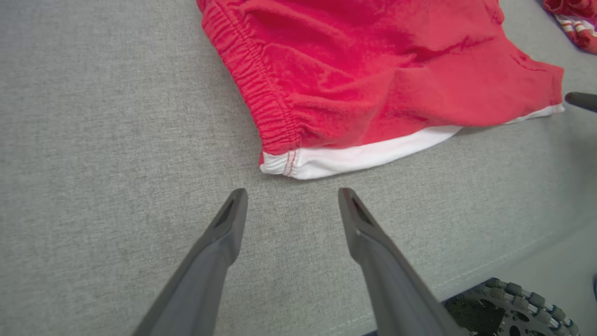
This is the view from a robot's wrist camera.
### Find the distance between the spot at (132, 17) and the camera.
A. 2 cm B. 3 cm C. 15 cm D. 7 cm
C

### What's the z-distance of the spot at (382, 204) from the camera?
A. 24 cm B. 10 cm C. 15 cm
C

### Depth check: is the spot at (419, 55) in front of the spot at (348, 100) from the camera's point of view?
A. No B. Yes
A

